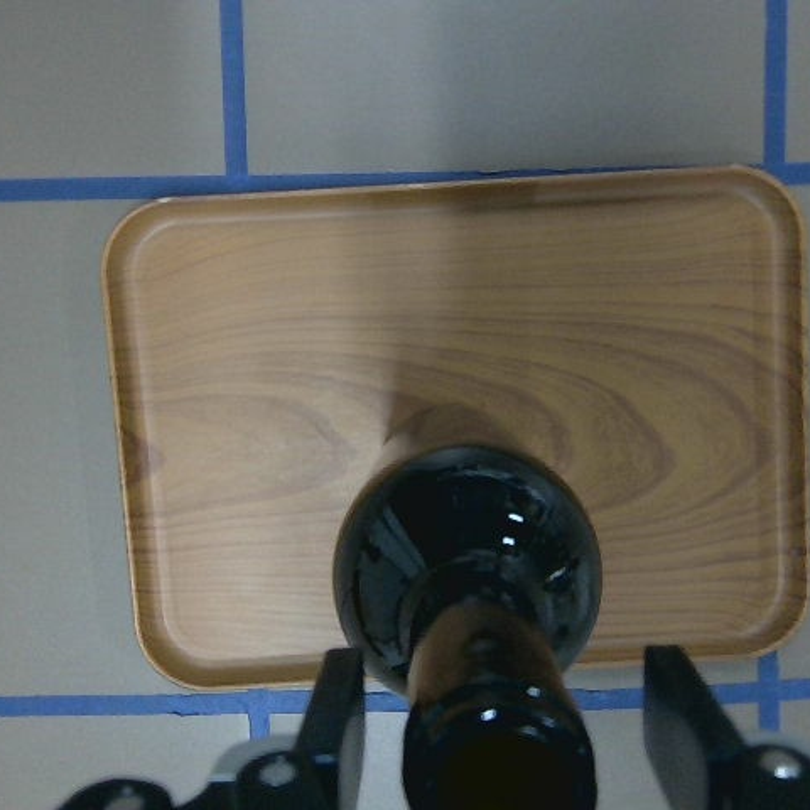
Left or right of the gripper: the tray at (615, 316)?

right

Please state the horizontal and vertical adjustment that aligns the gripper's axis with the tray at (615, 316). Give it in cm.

right by 6.4 cm, up by 7.6 cm

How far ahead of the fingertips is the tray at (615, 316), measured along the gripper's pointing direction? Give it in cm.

20.3 cm

